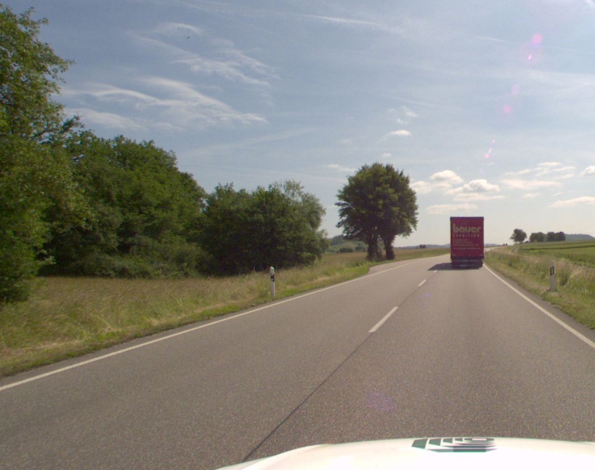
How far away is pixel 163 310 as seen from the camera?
15.5 metres

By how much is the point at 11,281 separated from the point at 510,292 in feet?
46.2

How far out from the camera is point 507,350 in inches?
271

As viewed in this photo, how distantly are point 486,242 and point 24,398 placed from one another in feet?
108

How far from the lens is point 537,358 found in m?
6.29

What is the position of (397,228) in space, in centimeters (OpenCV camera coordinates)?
(1324, -82, 6492)

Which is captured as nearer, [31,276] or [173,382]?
[173,382]

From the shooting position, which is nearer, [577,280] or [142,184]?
[577,280]

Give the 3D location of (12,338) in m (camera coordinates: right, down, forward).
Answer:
(-5.53, 2.14, 12.55)

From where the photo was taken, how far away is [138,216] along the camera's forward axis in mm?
62536

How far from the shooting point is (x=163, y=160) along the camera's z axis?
88218 millimetres

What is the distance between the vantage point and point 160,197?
2816 inches

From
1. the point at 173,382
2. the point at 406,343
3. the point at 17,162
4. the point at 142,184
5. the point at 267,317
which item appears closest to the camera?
the point at 173,382

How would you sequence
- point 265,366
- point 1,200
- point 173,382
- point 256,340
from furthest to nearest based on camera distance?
point 1,200, point 256,340, point 265,366, point 173,382

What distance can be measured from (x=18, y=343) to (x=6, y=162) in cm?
615

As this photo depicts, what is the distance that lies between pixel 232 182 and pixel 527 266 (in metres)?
51.6

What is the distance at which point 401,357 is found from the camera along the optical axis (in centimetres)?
702

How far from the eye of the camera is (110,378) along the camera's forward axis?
7288 millimetres

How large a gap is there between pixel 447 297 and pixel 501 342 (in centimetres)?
762

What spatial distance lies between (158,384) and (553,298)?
443 inches

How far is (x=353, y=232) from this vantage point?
218 feet

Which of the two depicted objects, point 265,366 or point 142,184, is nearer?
point 265,366

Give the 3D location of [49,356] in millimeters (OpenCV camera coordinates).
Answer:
(-3562, 1850, 9116)
